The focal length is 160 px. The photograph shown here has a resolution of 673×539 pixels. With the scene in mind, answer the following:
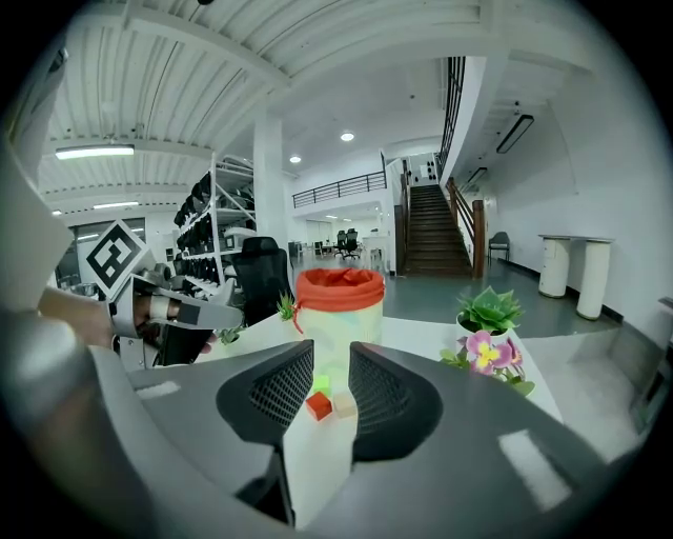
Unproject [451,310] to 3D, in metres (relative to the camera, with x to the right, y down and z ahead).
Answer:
(1.219, 0.473, 1.406)

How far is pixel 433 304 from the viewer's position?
1.594 meters

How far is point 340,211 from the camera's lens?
19.125ft

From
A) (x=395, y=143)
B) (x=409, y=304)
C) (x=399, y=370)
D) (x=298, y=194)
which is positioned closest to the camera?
(x=399, y=370)

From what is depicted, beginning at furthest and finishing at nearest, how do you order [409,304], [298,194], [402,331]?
[298,194] > [409,304] > [402,331]

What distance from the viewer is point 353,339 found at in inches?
10.04

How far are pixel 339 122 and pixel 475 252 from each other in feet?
15.207

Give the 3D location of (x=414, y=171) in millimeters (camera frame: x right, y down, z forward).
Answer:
(2876, -3354, 4872)

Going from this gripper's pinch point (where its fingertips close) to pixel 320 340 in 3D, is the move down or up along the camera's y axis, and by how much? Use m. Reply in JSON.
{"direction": "down", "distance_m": 0.082}

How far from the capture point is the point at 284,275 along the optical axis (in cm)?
148.5

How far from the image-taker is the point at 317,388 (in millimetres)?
229

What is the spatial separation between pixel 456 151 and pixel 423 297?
2.788 m

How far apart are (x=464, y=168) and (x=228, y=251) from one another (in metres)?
4.602

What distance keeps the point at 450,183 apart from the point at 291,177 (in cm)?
579.7

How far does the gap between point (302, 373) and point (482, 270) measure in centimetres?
302.0

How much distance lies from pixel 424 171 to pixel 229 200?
598.1cm

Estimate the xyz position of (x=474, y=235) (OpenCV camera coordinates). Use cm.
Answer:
(219.2, -45.9, 199.4)

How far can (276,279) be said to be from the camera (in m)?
1.453

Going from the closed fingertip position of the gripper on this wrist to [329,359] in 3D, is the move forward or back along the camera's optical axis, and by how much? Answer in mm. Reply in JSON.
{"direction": "forward", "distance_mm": 159}

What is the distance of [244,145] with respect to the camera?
1.927 m

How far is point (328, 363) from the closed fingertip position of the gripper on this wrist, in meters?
0.208

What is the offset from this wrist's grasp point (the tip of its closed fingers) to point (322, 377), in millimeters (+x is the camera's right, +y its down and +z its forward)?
(-15, 150, 144)

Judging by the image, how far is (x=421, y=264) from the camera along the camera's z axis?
2.696 m

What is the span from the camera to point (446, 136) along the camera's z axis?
9.103 ft

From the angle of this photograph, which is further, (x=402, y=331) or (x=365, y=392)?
(x=402, y=331)

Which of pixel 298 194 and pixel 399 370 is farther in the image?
pixel 298 194

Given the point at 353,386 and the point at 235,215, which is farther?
the point at 235,215
